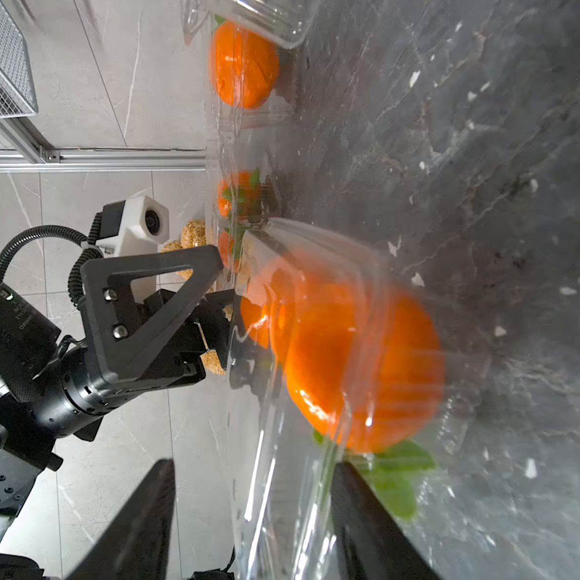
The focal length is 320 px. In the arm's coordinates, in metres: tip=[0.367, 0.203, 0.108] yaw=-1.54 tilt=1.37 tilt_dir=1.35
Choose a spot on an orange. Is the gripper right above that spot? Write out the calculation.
Orange: at (245, 59)
Spot straight below the gripper: (527, 434)
Error right in the image ≈ -0.208 m
Error up in the image ≈ 0.183 m
Image right, in the arm's axes = (cos(yaw), sin(yaw)) = (cos(-1.54), sin(-1.54)) = (0.031, -1.000)
Image up, in the arm's axes = (-sin(yaw), cos(yaw)) = (1.000, 0.031)
Move = error right · image right + error up · image up = -0.208 · (0.031, -1.000) + 0.183 · (1.000, 0.031) = (0.177, 0.214) m
Target = tip + move = (0.367, 0.203) + (0.177, 0.214) = (0.544, 0.417) m
Distance to move = √(0.177² + 0.214²) = 0.278 m
Lined up (within 0.02 m)? 0.278 ≥ 0.02, so no
